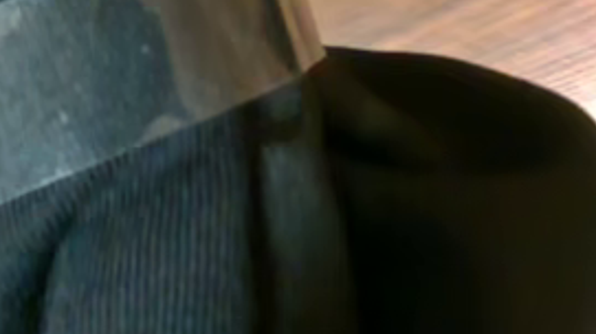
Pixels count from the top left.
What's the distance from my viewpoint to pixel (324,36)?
Roughly 25.6 centimeters.
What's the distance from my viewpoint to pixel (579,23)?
Roughly 24.4 centimeters.
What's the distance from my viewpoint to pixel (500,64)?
Roughly 25.3 centimeters.
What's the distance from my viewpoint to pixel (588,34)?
Roughly 24.5 centimeters.
